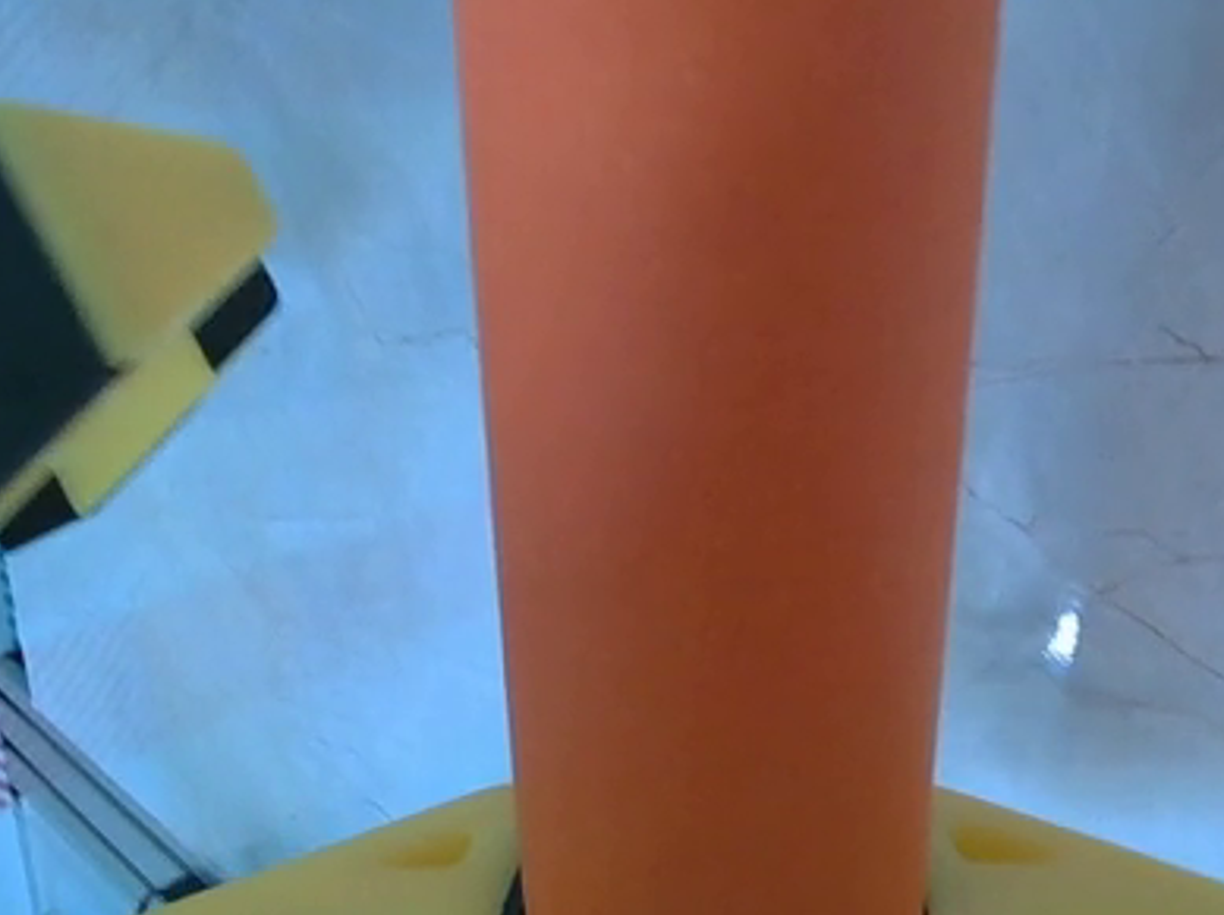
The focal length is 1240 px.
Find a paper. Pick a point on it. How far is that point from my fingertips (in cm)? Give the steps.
Where the fingertips would meet: at (709, 844), depth ≈ 9.3 cm
Paper: at (725, 246), depth ≈ 5.4 cm
Forward = object depth − fingertip depth = 5.4 − 9.3 = -3.9 cm
Right of the fingertips ≈ 0.0 cm
Down from the fingertips ≈ -4.1 cm
Distance = √(forward² + right² + down²) = √((-3.9)² + 0.0² + (-4.1)²) = 5.7 cm
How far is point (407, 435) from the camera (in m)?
0.305
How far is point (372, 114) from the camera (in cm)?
28.6
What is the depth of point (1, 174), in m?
0.146
